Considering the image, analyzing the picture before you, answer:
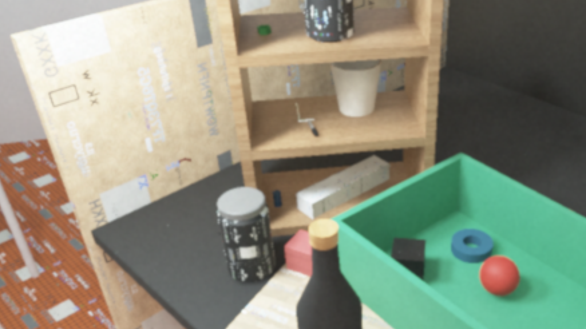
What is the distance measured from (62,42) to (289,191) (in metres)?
0.45

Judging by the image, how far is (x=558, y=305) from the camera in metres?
0.89

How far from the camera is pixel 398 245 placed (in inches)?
38.26

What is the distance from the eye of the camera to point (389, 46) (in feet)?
3.06

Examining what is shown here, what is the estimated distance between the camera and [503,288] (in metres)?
0.89

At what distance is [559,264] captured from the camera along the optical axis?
94.7 cm

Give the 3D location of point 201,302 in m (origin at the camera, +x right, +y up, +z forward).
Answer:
(-0.140, -0.218, 0.987)

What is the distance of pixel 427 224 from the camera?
108.2 cm

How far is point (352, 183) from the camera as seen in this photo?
1.14 meters

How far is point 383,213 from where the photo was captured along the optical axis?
99.3 cm

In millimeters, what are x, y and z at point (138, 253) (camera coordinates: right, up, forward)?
(-261, -155, 1106)

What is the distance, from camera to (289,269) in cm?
102.9

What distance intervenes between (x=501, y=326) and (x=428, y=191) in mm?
271

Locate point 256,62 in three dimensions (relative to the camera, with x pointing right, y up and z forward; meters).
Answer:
(-0.051, 0.151, 0.936)
